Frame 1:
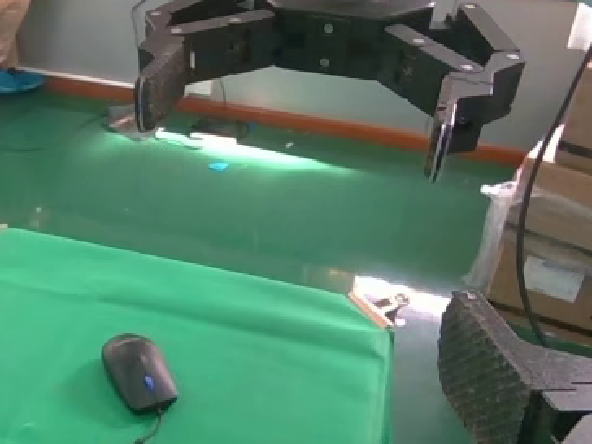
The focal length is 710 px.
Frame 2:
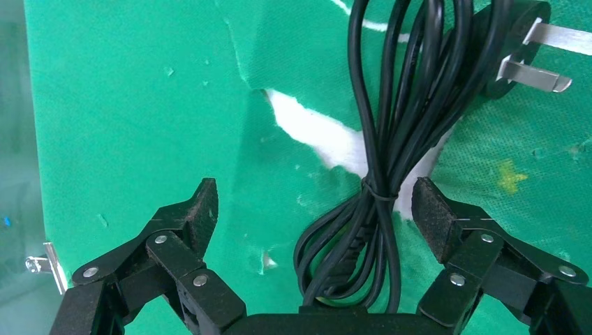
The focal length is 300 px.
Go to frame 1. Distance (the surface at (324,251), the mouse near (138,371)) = 4.9 ft
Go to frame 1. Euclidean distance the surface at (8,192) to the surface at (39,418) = 5.6 ft
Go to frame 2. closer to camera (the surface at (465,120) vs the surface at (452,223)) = The surface at (452,223)
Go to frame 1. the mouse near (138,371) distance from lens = 2.2 ft
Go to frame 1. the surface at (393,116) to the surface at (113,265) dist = 6.9 ft
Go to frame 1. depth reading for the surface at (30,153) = 8.0 ft
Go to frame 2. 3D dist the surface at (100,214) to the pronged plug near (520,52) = 1.2 ft
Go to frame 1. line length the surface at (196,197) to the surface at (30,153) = 2.1 ft
